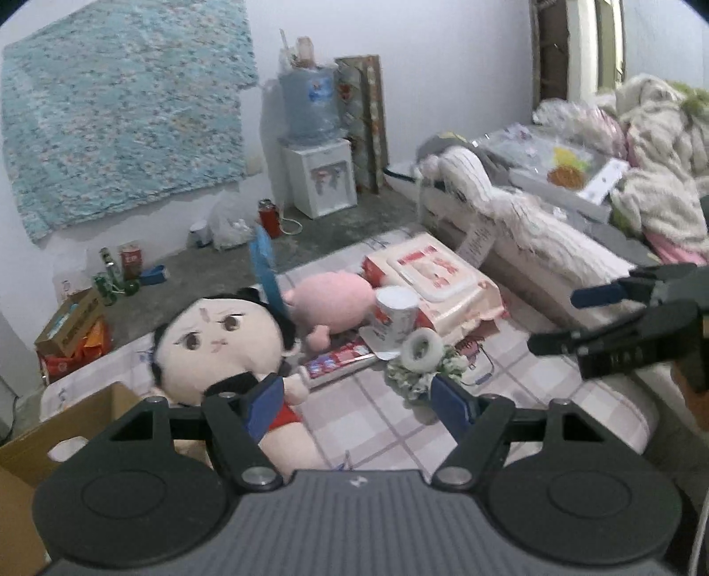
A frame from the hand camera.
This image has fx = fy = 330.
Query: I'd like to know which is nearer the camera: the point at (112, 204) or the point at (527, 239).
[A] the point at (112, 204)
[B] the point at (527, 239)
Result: [B] the point at (527, 239)
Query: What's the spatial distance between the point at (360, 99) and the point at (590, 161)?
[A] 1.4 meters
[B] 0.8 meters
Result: [A] 1.4 meters
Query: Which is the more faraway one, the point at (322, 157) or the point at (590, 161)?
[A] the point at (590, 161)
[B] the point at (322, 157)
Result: [B] the point at (322, 157)
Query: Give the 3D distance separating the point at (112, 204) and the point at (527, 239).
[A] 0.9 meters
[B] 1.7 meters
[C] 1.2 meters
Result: [B] 1.7 meters
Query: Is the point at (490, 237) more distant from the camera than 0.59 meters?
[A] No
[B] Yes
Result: [A] No
